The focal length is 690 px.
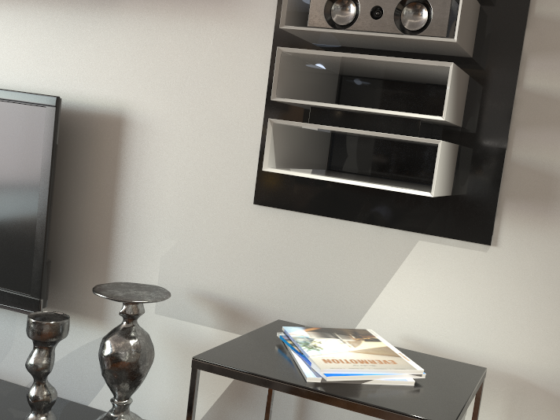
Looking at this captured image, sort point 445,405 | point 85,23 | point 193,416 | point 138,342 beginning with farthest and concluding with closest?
point 85,23 → point 138,342 → point 193,416 → point 445,405

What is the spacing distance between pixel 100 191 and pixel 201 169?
0.38 m

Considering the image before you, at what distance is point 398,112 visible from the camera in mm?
1645

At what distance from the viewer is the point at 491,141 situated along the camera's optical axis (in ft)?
5.74

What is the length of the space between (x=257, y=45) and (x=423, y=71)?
528 millimetres

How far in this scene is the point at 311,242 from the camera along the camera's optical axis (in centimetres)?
199

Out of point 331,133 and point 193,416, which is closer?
point 193,416

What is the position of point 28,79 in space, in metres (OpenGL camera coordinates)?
(-0.83, 0.43, -2.41)

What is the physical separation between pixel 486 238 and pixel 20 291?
4.81 ft

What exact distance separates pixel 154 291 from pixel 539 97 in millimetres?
1193

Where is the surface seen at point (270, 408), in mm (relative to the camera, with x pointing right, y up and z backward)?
(-28, -573, -1993)

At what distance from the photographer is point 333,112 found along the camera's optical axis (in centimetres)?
179

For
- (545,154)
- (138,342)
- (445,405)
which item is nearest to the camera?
(445,405)

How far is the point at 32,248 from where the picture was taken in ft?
7.38

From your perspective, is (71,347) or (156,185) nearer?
(156,185)

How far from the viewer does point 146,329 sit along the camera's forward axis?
225 centimetres

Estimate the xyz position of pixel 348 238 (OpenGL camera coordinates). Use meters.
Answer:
(0.19, -0.08, -1.94)

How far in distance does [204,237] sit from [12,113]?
2.38 ft

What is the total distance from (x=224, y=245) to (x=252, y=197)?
175 millimetres

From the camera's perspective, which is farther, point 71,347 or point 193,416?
point 71,347

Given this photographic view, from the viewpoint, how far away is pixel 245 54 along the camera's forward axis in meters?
2.06

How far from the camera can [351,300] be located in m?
1.95

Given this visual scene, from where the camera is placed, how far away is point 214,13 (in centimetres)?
210
